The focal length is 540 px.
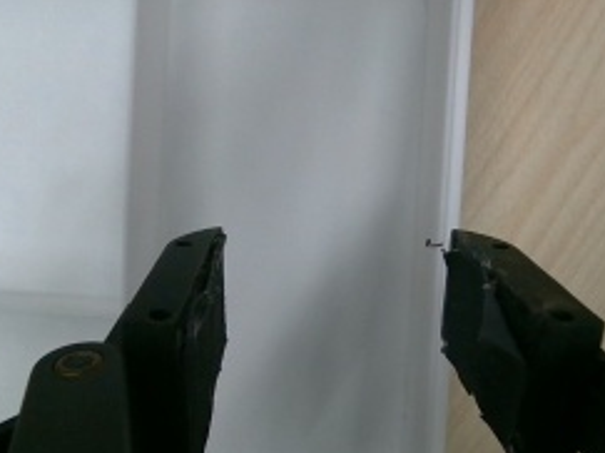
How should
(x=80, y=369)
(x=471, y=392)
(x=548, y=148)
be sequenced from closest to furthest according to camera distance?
(x=80, y=369) → (x=471, y=392) → (x=548, y=148)

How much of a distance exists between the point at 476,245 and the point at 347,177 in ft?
0.20

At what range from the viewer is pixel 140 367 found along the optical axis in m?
0.07

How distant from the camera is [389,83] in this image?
0.15 meters

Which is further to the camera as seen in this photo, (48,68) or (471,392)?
(48,68)

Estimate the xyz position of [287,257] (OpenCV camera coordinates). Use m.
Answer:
(-0.004, 0.009, 0.153)

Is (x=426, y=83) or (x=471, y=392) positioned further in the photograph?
(x=426, y=83)

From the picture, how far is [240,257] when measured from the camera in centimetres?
15.3

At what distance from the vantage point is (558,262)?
149 millimetres

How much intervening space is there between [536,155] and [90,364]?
128 millimetres

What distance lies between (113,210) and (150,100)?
0.03 meters

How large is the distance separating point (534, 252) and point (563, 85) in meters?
0.05

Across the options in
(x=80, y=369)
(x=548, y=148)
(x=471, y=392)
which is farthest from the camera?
(x=548, y=148)

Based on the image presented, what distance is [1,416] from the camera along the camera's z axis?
0.16m

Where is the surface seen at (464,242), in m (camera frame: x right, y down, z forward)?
(0.029, 0.003, 0.097)

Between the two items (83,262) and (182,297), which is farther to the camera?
(83,262)

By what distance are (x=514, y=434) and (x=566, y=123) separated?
10.2cm

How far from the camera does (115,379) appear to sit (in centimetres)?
6.5

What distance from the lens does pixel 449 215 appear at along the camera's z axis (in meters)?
0.12

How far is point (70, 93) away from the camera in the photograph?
15.7 cm

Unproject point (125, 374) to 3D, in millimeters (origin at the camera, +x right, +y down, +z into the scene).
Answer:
(-24, 20, 72)

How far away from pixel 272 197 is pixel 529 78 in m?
0.08

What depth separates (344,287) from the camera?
0.15 meters
